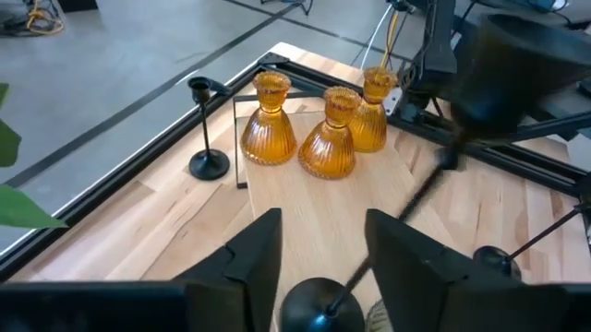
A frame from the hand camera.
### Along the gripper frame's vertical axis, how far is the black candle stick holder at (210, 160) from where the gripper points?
10.8 centimetres down

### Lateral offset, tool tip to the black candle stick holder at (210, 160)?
16.4 centimetres to the left

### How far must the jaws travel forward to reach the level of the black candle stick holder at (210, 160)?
39.4 centimetres

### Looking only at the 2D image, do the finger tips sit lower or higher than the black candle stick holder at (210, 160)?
lower

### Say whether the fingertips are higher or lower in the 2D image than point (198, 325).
higher

